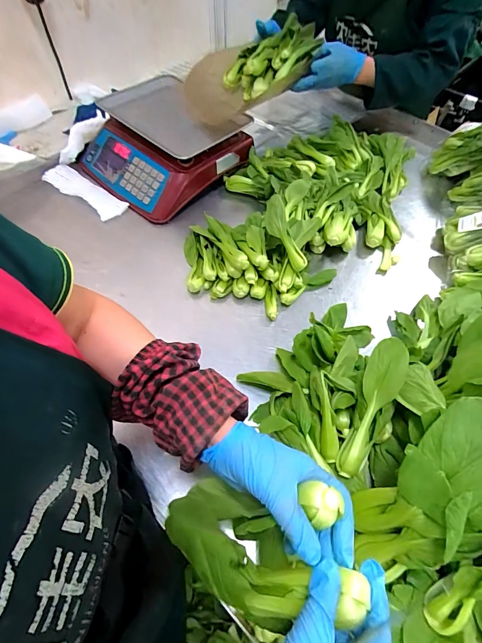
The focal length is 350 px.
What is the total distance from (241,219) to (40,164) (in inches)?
20.21

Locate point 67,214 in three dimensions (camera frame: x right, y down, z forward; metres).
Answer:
(-0.404, -0.249, 0.807)

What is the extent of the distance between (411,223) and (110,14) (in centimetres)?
101.2

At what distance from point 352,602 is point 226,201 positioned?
80.8cm

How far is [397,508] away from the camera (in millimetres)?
390

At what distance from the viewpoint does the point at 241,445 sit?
0.322 metres

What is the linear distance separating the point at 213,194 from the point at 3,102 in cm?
69.9

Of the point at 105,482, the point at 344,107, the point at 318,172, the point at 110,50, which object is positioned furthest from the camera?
the point at 344,107

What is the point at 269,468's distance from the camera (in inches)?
12.32

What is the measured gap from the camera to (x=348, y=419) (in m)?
0.533

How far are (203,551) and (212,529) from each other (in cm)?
1.9

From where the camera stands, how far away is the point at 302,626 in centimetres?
24.9

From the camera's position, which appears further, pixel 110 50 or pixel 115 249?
pixel 110 50

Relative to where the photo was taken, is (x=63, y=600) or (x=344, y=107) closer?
(x=63, y=600)

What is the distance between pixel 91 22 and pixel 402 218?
102.5 centimetres

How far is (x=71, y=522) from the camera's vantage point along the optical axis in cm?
24.2

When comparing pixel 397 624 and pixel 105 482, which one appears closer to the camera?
pixel 105 482

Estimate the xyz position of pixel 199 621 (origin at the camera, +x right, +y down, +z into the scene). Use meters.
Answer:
(-0.095, 0.682, 0.787)

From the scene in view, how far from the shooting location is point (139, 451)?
53.3 cm

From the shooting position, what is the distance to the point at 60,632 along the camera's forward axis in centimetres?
23.2

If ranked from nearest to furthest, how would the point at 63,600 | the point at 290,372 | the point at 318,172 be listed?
the point at 63,600, the point at 290,372, the point at 318,172

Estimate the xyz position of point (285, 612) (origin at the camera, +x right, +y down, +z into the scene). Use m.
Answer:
(0.036, 0.237, 0.283)
